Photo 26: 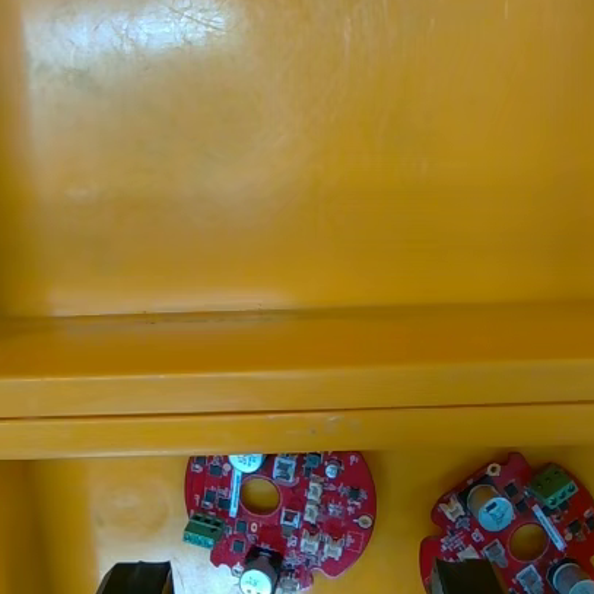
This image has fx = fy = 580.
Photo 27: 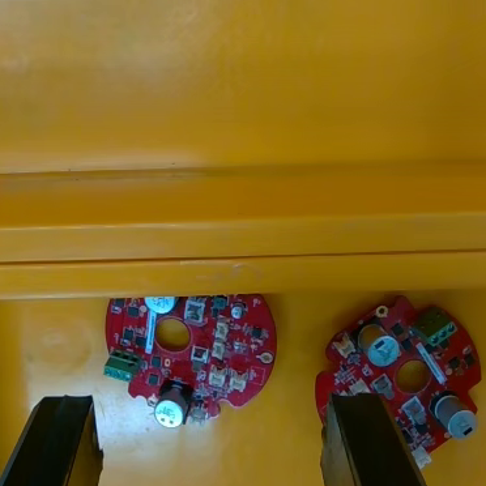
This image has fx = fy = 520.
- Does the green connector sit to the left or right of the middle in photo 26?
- right
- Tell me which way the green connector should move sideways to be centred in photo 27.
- right
